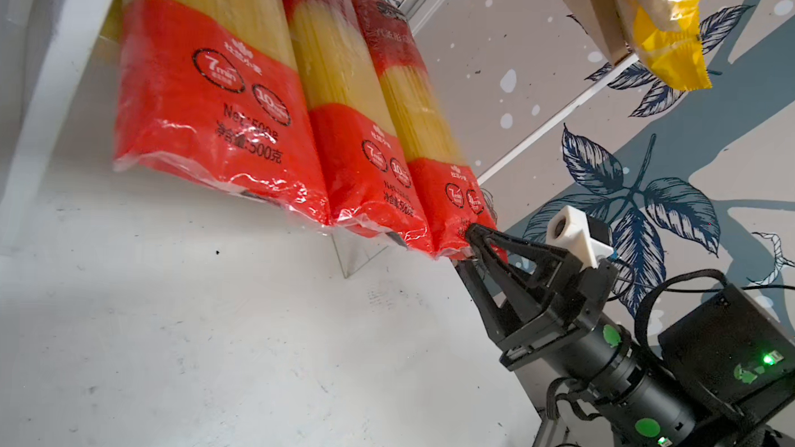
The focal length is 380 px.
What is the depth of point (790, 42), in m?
0.47
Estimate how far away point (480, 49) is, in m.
0.68
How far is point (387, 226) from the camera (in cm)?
21.8
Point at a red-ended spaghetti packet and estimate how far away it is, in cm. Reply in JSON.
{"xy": [214, 118], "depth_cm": 14.5}
